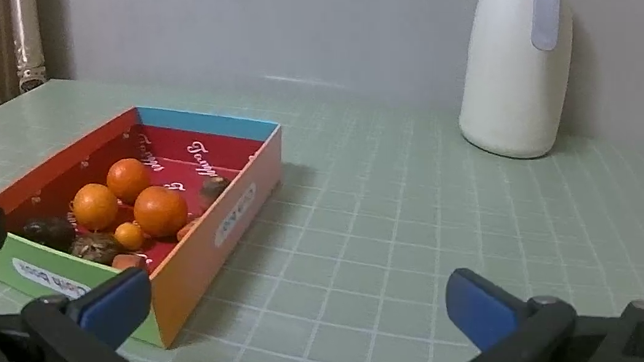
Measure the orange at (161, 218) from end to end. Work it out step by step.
Physical size ≈ 4.0 cm
Edge pixels: (161, 186), (161, 237)
Apparent size = 237 - 186 = 51 px
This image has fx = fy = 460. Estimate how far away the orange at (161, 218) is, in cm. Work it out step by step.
Depth = focal length * physical size / apparent size = 460 * 4.0 / 51 = 36.1 cm
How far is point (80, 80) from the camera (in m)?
0.819
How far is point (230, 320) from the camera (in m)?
0.285
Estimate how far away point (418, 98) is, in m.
0.647
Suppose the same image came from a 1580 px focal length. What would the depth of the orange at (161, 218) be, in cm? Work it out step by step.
Depth = focal length * physical size / apparent size = 1580 * 4.0 / 51 = 123.9 cm
